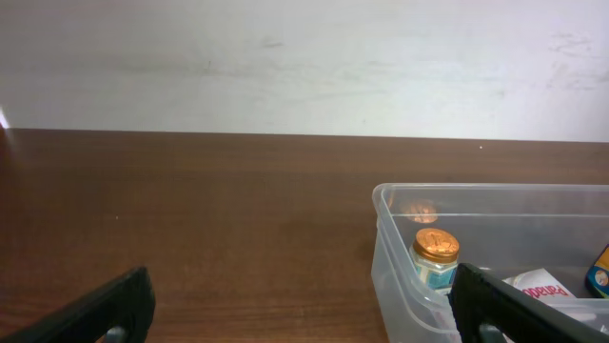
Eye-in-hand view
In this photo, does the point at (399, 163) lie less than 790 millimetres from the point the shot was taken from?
Yes.
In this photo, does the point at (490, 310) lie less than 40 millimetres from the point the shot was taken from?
No.
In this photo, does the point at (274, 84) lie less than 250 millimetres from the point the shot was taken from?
No.
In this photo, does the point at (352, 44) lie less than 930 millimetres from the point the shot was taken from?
Yes.
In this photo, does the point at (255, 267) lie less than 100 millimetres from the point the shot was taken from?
No.
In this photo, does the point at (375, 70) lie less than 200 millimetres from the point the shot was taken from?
No.
